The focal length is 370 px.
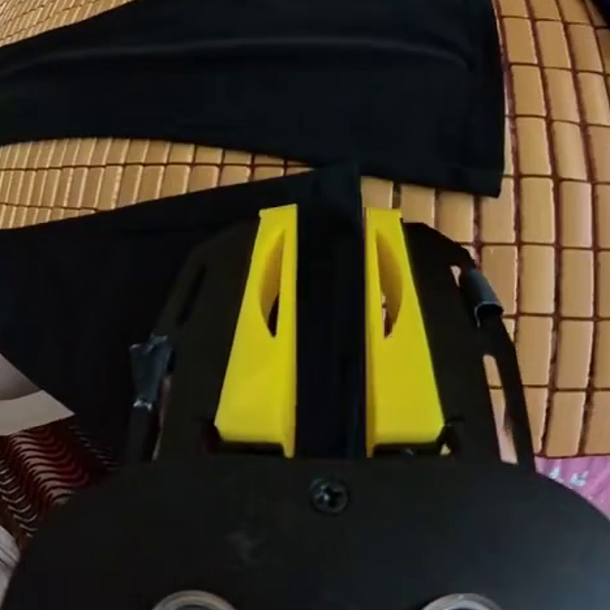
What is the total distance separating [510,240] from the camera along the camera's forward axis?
7.18 inches

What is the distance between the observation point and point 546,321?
0.582 feet

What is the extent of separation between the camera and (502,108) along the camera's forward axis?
17.8cm

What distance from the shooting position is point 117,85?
27.2 cm

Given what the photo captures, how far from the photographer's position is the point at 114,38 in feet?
0.918

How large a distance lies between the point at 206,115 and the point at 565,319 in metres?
0.271

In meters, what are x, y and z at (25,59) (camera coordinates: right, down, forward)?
(-0.386, -0.293, 0.333)

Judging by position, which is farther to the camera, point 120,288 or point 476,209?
point 120,288

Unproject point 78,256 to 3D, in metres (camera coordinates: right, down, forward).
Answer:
(-0.187, -0.031, 0.273)

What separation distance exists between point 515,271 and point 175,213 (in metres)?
0.219

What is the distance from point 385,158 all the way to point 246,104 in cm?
10.8

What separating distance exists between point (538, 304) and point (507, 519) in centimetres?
16.7

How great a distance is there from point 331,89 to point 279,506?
0.758 ft

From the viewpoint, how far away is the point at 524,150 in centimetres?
17.6

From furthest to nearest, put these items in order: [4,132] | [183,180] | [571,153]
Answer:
[4,132] > [183,180] > [571,153]

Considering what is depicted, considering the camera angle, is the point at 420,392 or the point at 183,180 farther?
the point at 183,180

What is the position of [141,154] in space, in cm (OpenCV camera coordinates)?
(-13.3, -11.2, 26.0)

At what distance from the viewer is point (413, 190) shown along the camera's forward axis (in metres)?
0.198

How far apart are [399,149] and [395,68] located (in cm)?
5.9

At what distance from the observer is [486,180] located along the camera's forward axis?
0.601ft

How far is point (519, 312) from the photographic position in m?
0.183

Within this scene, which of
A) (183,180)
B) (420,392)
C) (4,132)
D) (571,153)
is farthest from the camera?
(4,132)
